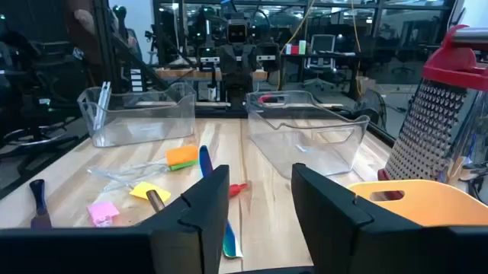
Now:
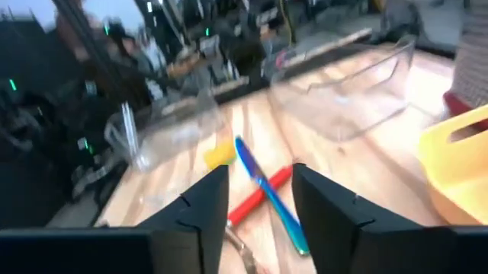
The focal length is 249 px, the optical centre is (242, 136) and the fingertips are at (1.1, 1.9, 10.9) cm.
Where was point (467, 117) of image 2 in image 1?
[387, 184]
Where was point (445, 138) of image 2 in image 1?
[369, 194]
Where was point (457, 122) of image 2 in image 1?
[379, 185]
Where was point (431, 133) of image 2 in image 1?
[361, 185]
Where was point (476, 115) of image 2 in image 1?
[392, 184]
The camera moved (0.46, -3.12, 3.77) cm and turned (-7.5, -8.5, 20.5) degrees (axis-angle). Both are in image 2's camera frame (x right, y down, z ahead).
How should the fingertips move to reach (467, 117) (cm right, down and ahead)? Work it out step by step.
Same point in image 1: (387, 184)
Lens distortion: small
With the camera's turn undone = (387, 184) rotated by (7.5, 8.5, -20.5) degrees = (443, 89)
Shift in y = 89 - 117 = -28 px
Pixels from centre = 89 - 136 = -47 px
Depth = (focal length · move down - pixels from centre · move ahead) / shift = (249 · (-3.12) - (-47) · 3.77) / (-28) = (-776.88 - (-177.19)) / (-28) = -599.69 / (-28) = 21.4 cm
Right of the camera ≈ 19.6 cm
Down from the camera ≈ -1.6 cm
Offset = (right, down, depth) - fingertips = (19.6, -1.6, 21.4) - (1.1, 1.9, 10.9) = (18.5, -3.5, 10.5) cm
If I closed now, would that point be between the fingertips? no
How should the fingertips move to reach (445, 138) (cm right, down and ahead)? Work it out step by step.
Same point in image 1: (369, 194)
Lens distortion: small
With the camera's turn undone = (369, 194) rotated by (7.5, 8.5, -20.5) degrees = (425, 106)
Shift in y = 106 - 138 = -32 px
Pixels from centre = 106 - 136 = -30 px
Depth = (focal length · move down - pixels from centre · move ahead) / shift = (249 · (-3.12) - (-30) · 3.77) / (-32) = (-776.88 - (-113.1)) / (-32) = -663.78 / (-32) = 20.7 cm
Right of the camera ≈ 17.1 cm
Down from the camera ≈ 0.2 cm
Offset = (right, down, depth) - fingertips = (17.1, 0.2, 20.7) - (1.1, 1.9, 10.9) = (16.0, -1.7, 9.8) cm
If I closed now, would that point be between the fingertips? no
